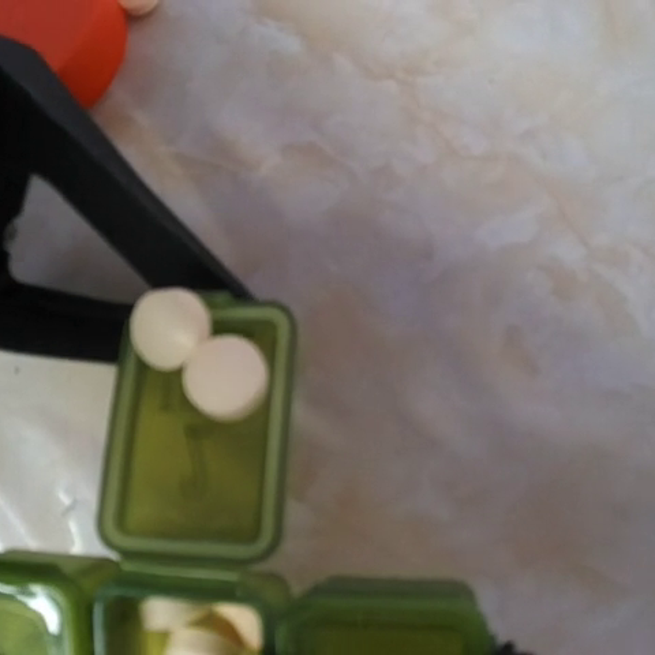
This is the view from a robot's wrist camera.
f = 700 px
Input: If I stand where the camera is, which way do I move my hand to go from the lid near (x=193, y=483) to the red cap near (x=78, y=34), right or left?
[A] left
[B] right
Output: A
Input: If the column index for the lid were accidentally copied from the red cap near (x=78, y=34), would it be too small or too large, with columns numbered left to right?
[A] too small
[B] too large
Output: A
Input: To hold on to the stray pill near (x=169, y=326) for as long as possible while panning, which way should the camera go, right or left?
[A] right
[B] left
Output: B
Input: Would it be incorrect to say the stray pill near (x=169, y=326) sits farther from the lens than the red cap near (x=78, y=34)?
[A] no
[B] yes
Output: B
Input: Is the stray pill near (x=169, y=326) lost if only the left half of the frame is kept?
[A] yes
[B] no
Output: B
